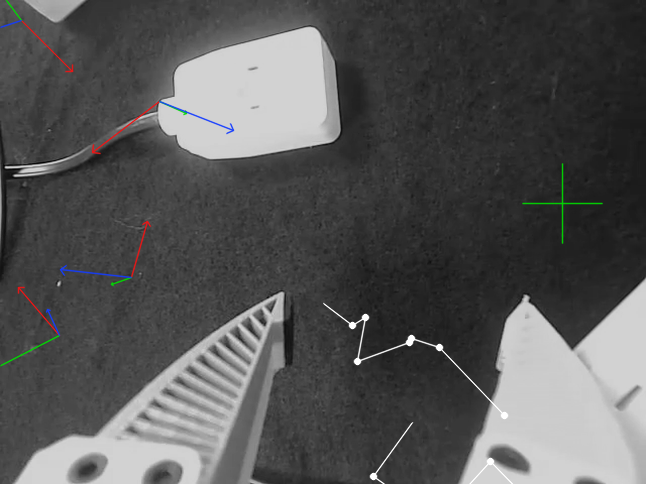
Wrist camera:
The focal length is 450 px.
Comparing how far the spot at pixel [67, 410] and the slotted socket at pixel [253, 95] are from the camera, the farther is the spot at pixel [67, 410].
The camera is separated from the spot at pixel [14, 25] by 17 cm.
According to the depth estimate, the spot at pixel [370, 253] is 12 cm from the camera.
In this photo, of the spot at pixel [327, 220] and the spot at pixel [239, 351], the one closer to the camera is the spot at pixel [239, 351].
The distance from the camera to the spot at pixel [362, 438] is 12 cm.
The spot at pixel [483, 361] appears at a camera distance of 11 cm.
